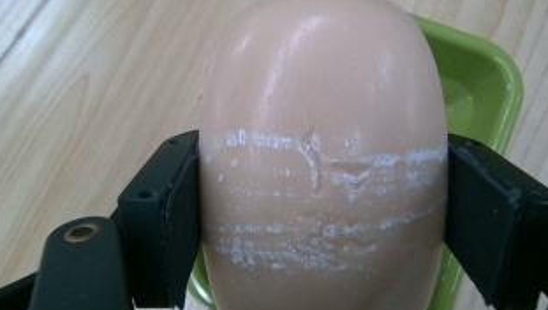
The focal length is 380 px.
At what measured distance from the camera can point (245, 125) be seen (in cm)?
7.0

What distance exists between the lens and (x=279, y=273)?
0.072m

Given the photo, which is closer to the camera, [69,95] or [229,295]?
[229,295]

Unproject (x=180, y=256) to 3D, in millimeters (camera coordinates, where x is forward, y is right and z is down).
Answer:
(75, -18, 20)

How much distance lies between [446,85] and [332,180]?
0.117 m

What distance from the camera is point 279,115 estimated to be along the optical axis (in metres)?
0.069

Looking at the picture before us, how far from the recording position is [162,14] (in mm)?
200

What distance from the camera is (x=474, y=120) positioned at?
15.0 centimetres

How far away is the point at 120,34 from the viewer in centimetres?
20.0

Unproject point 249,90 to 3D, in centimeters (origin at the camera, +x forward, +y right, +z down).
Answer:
(7.2, -0.5, -1.2)

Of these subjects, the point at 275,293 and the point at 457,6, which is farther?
the point at 457,6

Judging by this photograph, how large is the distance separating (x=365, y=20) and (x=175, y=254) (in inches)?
2.29

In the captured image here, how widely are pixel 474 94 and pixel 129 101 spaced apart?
0.519 feet

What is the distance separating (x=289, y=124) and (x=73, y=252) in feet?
0.139

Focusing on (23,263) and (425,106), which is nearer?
(425,106)

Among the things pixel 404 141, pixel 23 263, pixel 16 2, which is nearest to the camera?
pixel 404 141

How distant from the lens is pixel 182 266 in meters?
0.076

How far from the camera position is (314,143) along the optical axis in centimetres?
6.8

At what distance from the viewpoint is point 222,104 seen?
0.074 metres

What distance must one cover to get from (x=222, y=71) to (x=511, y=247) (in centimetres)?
6.3

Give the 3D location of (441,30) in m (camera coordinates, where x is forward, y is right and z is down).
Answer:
(0.145, 0.064, -0.048)

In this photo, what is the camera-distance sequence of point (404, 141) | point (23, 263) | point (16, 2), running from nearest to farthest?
point (404, 141) < point (23, 263) < point (16, 2)
